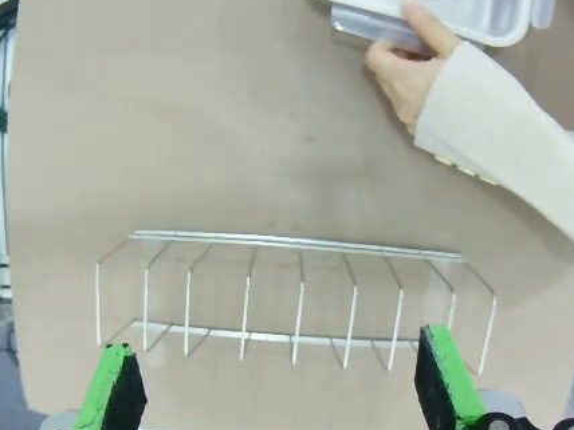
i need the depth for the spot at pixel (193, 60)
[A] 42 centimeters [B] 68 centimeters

[A]

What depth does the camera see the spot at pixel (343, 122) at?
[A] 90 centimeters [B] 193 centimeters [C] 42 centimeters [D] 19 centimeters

[C]

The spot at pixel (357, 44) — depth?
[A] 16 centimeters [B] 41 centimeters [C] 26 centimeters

[B]

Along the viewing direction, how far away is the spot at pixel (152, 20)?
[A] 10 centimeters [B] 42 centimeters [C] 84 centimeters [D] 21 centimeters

[B]

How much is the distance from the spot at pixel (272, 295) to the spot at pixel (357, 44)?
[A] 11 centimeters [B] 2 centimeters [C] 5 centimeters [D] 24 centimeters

[D]

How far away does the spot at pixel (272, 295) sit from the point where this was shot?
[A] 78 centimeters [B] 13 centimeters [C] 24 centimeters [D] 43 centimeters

[D]

